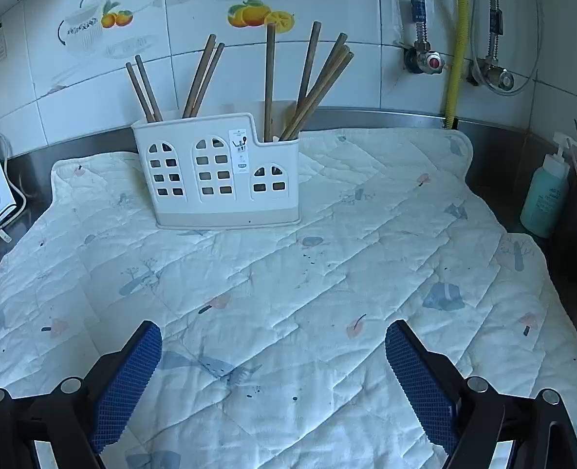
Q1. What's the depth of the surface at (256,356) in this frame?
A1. About 0.219 m

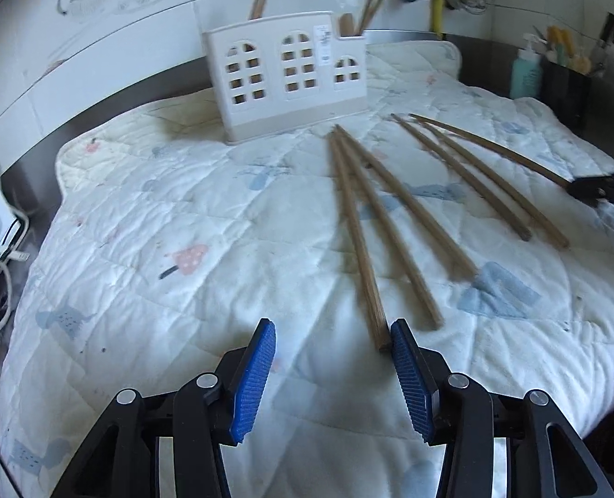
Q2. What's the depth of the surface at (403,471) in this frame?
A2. About 0.077 m

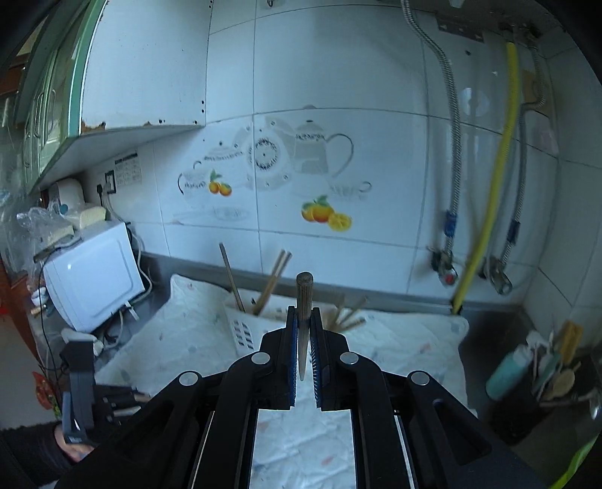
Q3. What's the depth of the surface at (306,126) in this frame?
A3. About 0.380 m

